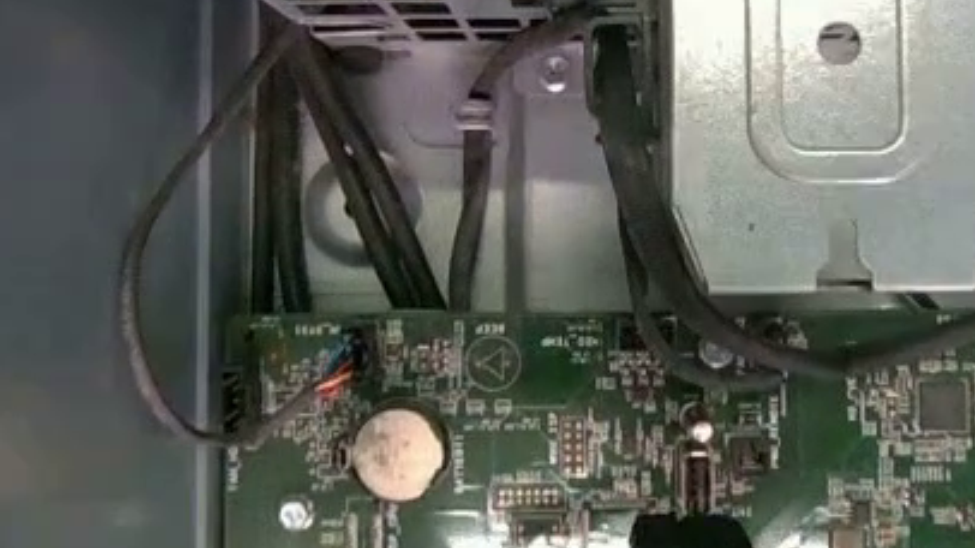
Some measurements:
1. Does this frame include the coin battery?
yep
